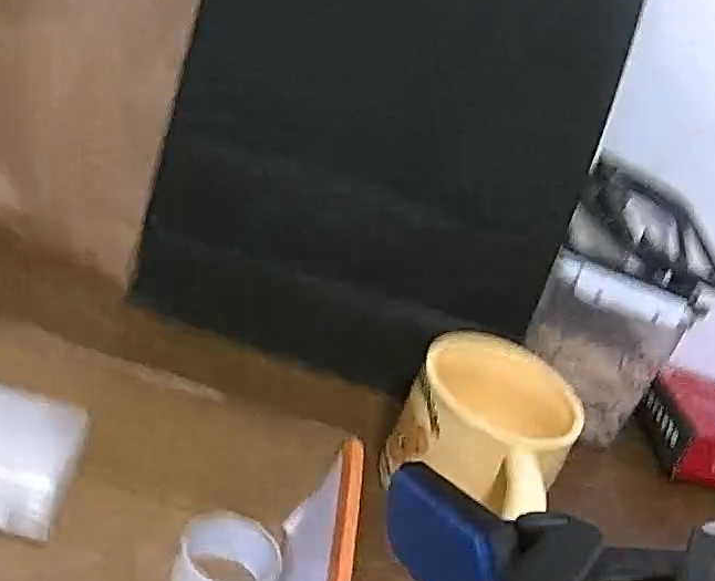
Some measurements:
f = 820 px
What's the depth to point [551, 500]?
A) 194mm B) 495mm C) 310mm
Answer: B
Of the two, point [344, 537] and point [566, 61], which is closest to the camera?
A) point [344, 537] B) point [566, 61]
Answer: A
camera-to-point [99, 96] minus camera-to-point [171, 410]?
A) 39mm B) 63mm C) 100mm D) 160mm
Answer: D
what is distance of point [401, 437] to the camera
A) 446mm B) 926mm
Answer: A
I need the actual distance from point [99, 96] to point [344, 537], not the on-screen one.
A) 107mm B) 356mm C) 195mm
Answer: B
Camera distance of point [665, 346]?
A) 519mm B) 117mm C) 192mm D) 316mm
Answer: A
